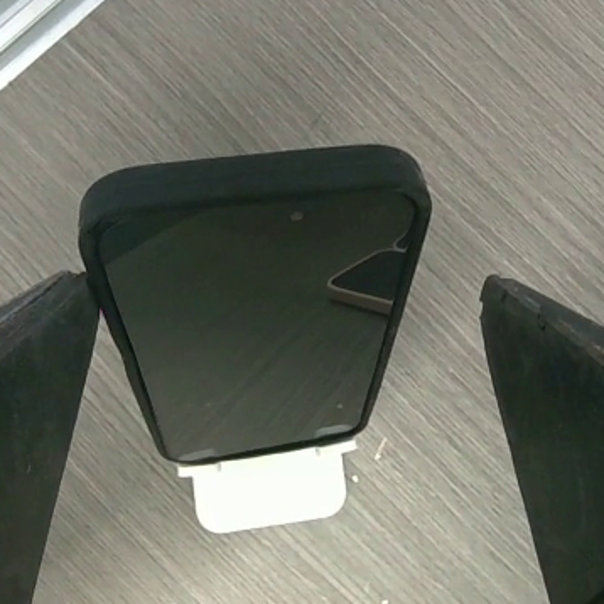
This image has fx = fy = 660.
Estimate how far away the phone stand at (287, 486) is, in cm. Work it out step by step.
Real span: about 6.6 cm
Endpoints: (195, 501), (345, 478)
Apparent span = sqrt((345 - 195)^2 + (501 - 478)^2) = 152 px
Distance from the camera = focal length * real span / apparent span = 660 * 6.6 / 152 = 28.7 cm
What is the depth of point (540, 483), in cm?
11.5
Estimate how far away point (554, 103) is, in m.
0.33
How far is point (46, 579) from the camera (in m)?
0.28
